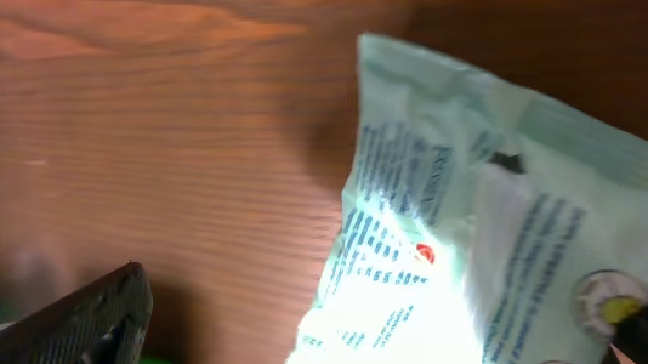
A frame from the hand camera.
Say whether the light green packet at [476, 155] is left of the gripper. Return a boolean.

False

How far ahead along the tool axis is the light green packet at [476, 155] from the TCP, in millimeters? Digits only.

5

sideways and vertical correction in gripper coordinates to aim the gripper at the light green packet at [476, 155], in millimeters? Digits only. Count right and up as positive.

[29, 35]

